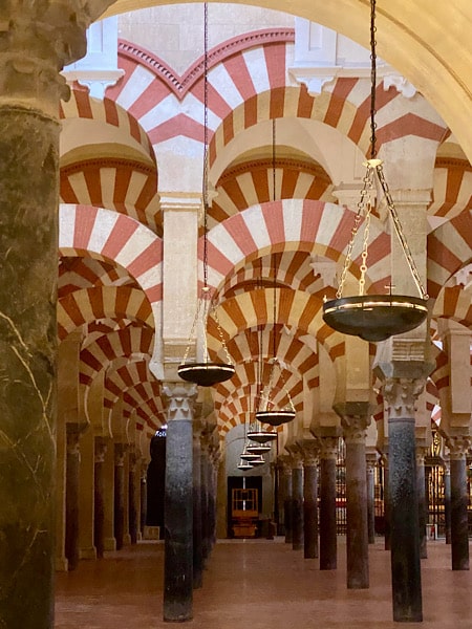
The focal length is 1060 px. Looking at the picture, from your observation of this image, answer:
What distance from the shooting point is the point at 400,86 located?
349 inches

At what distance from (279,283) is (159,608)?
20.3 feet

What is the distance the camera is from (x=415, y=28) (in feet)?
16.8

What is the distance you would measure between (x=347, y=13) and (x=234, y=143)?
5.93 meters

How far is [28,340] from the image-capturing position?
3.18m

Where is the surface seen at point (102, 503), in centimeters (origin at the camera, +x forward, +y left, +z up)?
(1802, 226, -320)

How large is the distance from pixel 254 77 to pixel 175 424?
315cm

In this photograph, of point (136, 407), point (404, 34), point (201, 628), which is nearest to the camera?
point (404, 34)

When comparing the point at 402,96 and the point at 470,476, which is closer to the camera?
the point at 402,96

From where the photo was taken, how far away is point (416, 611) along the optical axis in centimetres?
865

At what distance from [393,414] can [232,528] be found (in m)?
20.8

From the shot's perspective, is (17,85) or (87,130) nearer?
(17,85)

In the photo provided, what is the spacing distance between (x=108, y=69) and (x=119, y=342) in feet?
24.9

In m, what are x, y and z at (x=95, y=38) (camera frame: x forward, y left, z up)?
(9.27, 1.22, 2.41)

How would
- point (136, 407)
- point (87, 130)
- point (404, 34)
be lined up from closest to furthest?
point (404, 34) < point (87, 130) < point (136, 407)

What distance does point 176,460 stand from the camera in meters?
9.41

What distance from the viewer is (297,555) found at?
18.3 m

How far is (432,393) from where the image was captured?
19266 mm

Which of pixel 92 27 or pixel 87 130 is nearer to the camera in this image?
pixel 92 27

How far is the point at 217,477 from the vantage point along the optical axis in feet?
91.4

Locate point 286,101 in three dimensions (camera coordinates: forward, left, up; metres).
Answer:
(9.50, -0.45, 1.90)

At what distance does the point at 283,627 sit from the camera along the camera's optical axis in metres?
8.52

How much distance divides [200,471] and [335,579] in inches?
108
